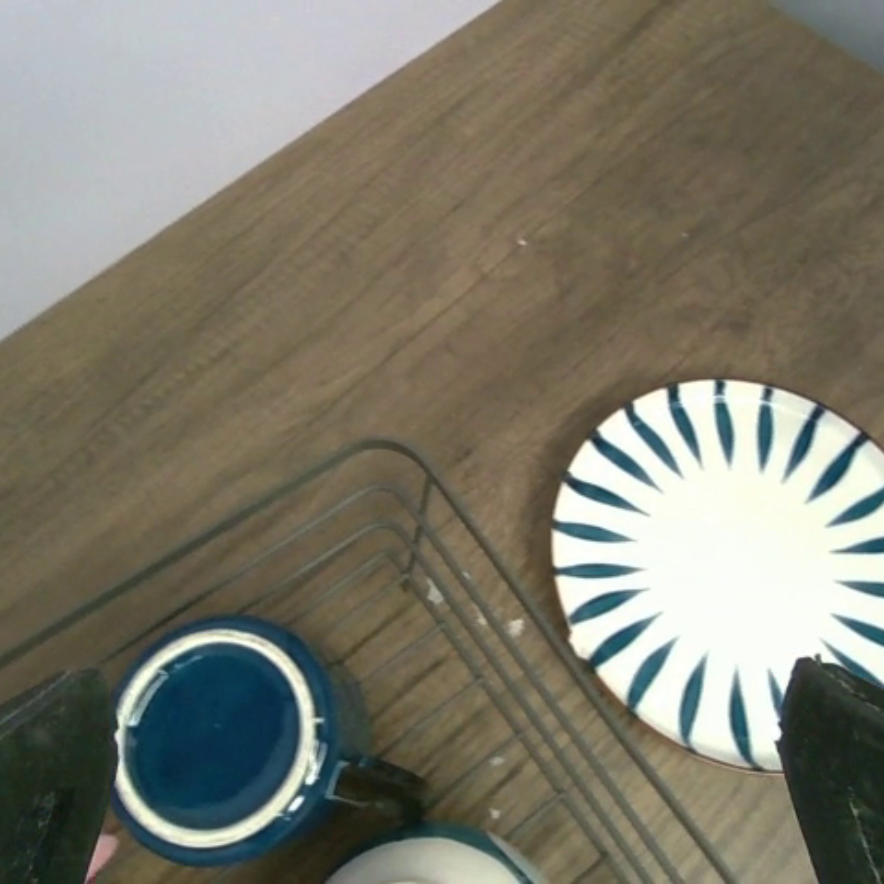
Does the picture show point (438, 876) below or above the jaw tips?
below
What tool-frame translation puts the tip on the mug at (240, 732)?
0.070 m left, then 0.121 m down, then 0.112 m forward
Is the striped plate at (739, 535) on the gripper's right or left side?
right
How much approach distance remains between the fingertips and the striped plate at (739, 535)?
0.253 m
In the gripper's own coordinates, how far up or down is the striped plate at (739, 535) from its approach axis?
0.129 m down
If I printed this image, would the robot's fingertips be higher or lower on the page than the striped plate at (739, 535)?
lower
